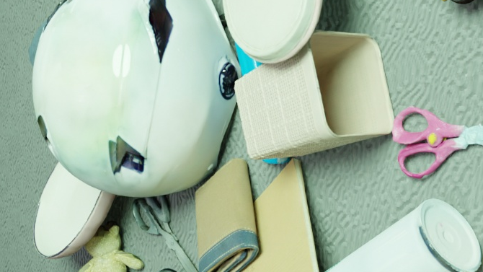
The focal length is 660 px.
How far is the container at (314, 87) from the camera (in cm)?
59.5
